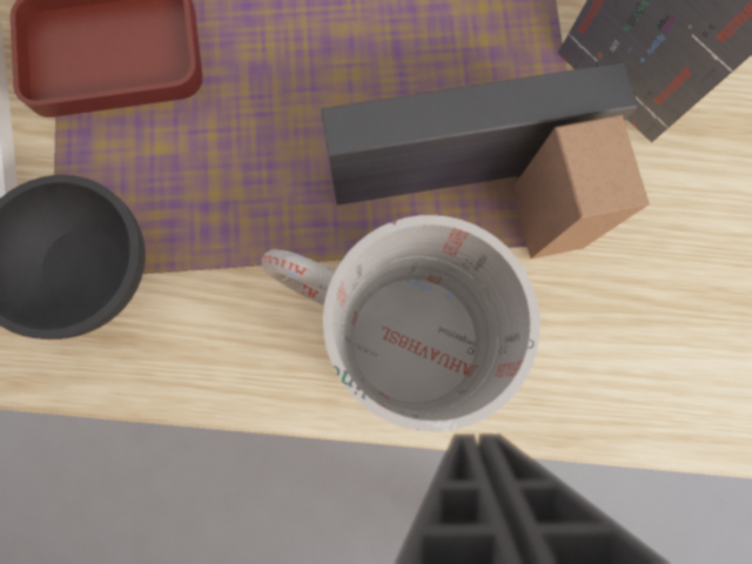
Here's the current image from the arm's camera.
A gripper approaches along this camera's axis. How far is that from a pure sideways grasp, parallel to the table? Approx. 79 degrees.
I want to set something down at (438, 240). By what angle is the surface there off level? Approx. 89 degrees.
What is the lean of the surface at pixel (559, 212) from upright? Approx. 0 degrees.
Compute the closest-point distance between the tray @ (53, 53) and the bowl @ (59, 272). Approx. 0.05 metres.
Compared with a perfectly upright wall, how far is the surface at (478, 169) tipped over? Approx. 0 degrees.
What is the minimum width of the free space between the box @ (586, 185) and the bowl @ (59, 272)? Approx. 0.20 metres.
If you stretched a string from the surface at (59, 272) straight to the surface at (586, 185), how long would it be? Approx. 0.28 metres.
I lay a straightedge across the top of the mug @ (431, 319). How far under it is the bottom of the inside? Approx. 0.09 metres.
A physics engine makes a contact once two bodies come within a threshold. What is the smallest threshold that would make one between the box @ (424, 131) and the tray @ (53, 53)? Approx. 0.09 metres.
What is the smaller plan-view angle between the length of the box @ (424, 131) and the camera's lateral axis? Approx. 10 degrees.
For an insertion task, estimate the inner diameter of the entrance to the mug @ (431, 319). Approx. 0.08 metres.
